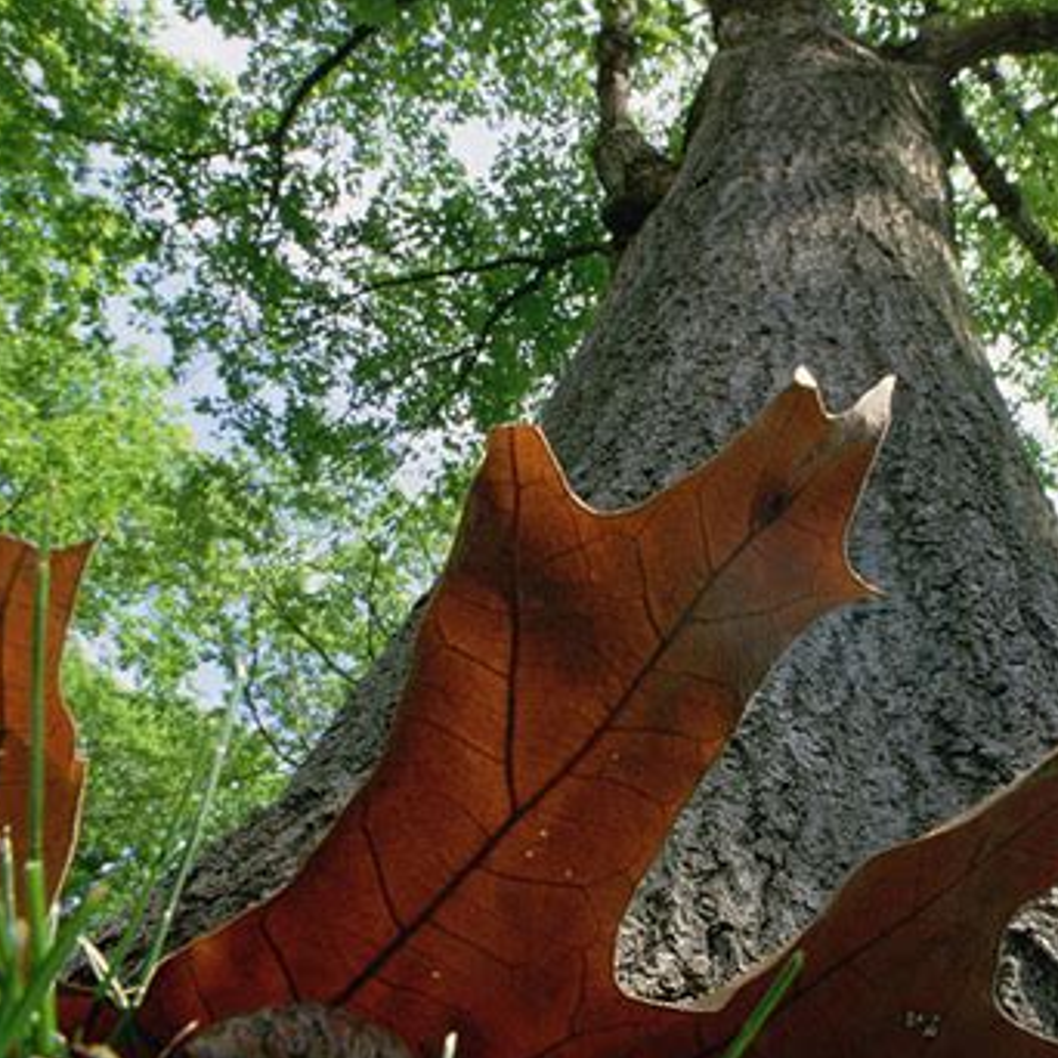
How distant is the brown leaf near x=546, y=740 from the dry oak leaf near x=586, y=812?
0.6 cm
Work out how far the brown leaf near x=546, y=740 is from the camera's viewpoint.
9.5 cm
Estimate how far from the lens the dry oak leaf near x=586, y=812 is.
9.7 cm
